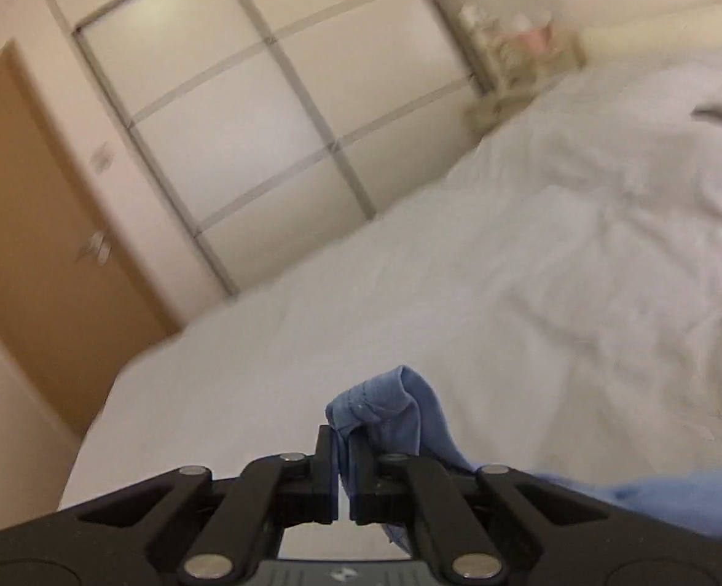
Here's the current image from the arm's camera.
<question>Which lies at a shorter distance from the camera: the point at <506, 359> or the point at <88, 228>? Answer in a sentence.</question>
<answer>The point at <506, 359> is closer.</answer>
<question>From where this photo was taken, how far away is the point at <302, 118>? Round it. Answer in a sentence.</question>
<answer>Its depth is about 221 centimeters.</answer>
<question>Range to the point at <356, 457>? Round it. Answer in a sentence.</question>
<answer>The depth is 11 centimeters.</answer>
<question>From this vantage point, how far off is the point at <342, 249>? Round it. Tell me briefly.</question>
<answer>124 centimeters.</answer>
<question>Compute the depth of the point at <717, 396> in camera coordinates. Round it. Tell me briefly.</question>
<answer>Roughly 30 centimeters.</answer>
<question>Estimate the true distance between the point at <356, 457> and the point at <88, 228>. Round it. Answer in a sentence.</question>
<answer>I get 235 centimeters.</answer>
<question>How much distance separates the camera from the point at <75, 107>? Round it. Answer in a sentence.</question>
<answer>I'd say 185 centimeters.</answer>
